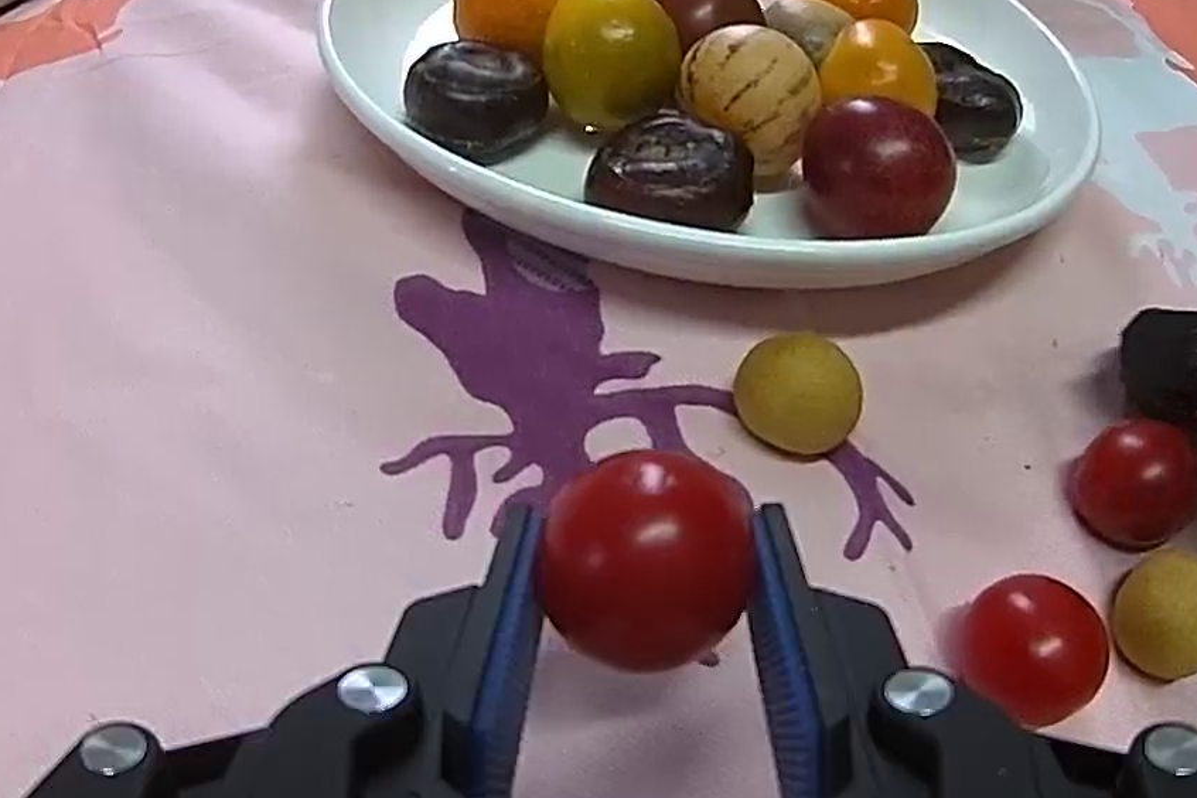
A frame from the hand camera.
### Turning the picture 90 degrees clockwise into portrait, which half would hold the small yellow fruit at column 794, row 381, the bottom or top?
Bottom

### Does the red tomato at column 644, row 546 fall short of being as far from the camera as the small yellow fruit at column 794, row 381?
Yes

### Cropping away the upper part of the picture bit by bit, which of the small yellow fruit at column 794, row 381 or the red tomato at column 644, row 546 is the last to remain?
The red tomato

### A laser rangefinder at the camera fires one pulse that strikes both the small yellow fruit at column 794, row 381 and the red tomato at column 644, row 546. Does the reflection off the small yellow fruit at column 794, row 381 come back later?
Yes

